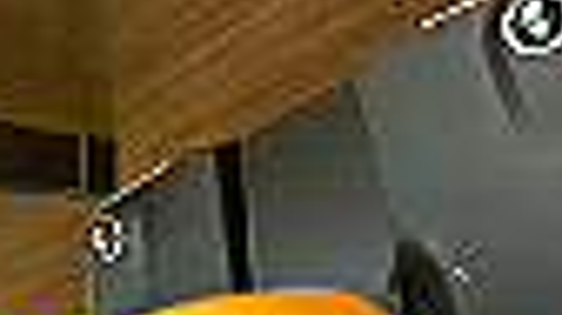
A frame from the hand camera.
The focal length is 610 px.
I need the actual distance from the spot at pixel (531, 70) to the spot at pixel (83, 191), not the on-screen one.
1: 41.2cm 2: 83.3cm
2
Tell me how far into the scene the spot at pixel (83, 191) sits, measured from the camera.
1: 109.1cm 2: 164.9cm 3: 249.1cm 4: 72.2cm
1
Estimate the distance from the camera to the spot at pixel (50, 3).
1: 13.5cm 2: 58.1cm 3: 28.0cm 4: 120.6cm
4
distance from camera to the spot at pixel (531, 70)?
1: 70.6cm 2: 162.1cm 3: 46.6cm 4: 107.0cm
3
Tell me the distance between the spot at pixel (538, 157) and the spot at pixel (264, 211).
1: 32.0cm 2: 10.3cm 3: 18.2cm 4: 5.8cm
1
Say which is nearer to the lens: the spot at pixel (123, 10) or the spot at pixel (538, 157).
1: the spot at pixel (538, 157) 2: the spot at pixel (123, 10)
1
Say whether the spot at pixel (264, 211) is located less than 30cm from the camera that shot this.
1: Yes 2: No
2
